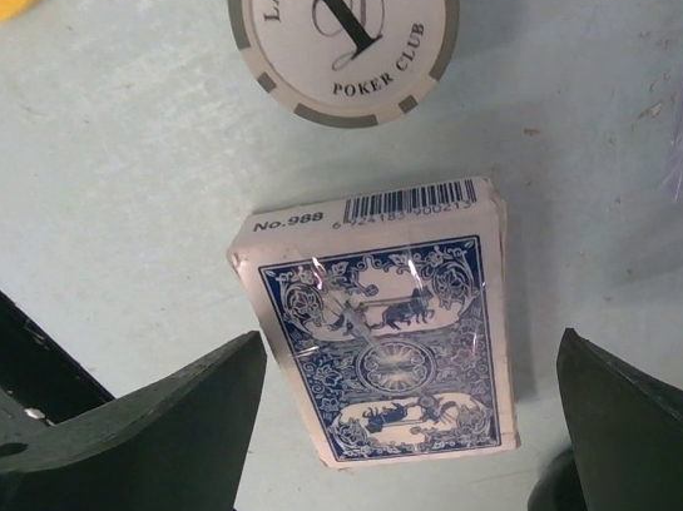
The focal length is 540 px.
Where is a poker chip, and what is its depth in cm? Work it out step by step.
Location: (345, 43)
Edge pixels: (242, 55), (451, 55)
Apparent span = 451 - 242 = 209 px
Actual span ≈ 3.8 cm
Distance from the camera = focal length * actual span / apparent span = 540 * 3.8 / 209 = 9.8 cm
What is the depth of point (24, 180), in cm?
13.9
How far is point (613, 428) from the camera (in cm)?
10.6
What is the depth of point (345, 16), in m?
0.09
